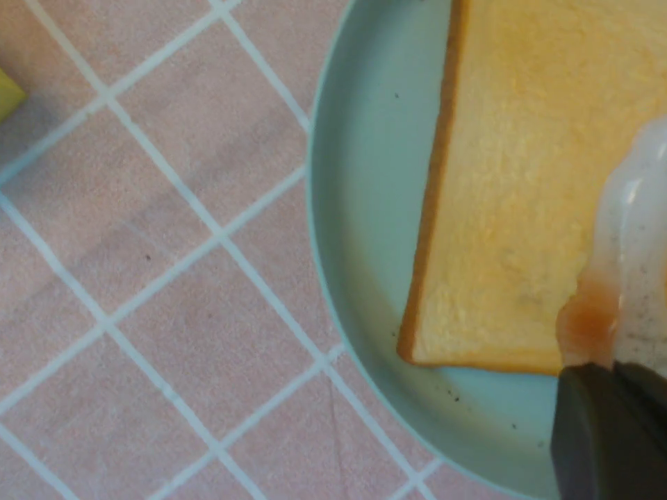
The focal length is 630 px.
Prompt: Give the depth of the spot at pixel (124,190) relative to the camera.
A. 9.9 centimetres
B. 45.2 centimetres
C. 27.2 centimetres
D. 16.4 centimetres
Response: D. 16.4 centimetres

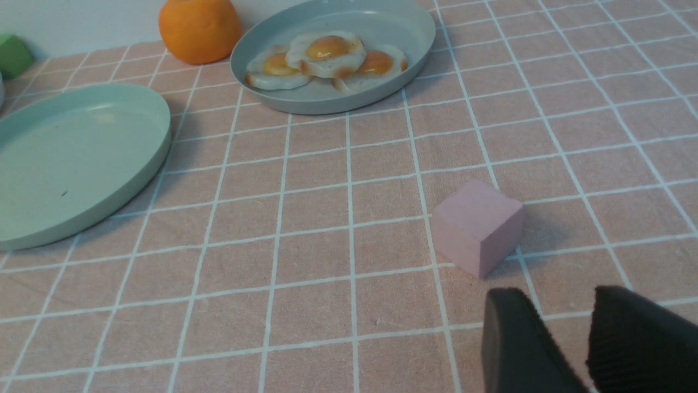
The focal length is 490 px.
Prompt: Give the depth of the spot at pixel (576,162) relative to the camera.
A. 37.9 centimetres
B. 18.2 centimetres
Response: A. 37.9 centimetres

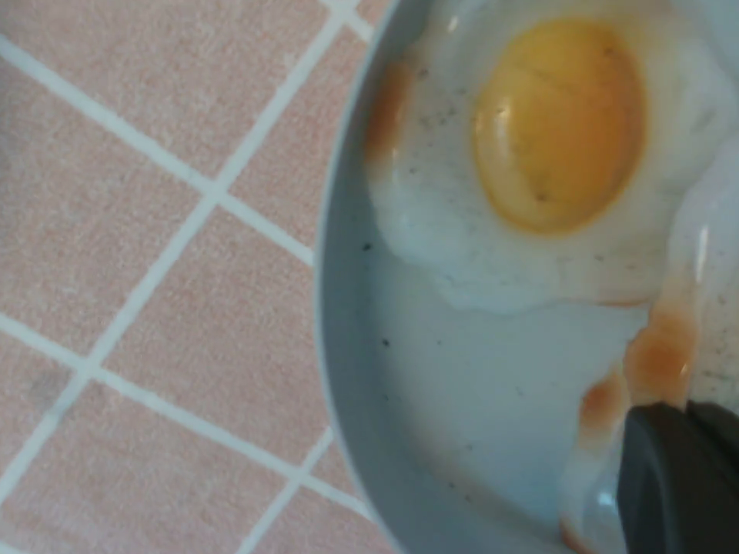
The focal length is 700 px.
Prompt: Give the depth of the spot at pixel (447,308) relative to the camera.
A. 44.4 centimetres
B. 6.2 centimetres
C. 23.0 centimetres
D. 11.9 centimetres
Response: D. 11.9 centimetres

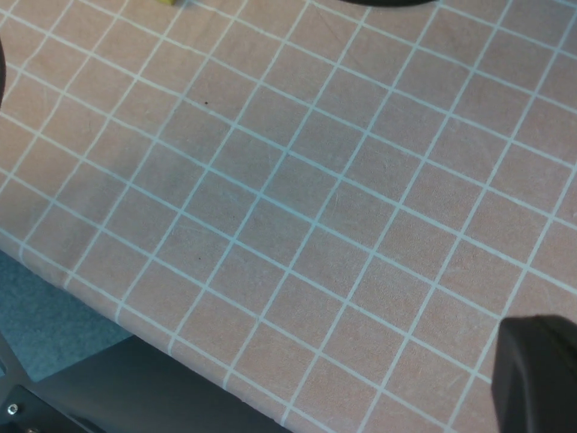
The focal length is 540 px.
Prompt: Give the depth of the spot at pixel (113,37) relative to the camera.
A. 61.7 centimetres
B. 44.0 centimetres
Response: B. 44.0 centimetres

